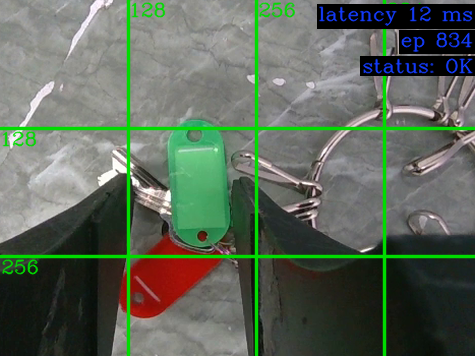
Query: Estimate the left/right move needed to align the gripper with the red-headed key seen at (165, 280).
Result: 0.9cm to the left
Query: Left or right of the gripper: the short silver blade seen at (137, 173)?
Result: Left
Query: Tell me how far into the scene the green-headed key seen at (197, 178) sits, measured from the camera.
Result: 14.7cm
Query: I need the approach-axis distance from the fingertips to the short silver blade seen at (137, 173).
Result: 0.7cm
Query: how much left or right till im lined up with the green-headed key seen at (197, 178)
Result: 0.3cm to the right
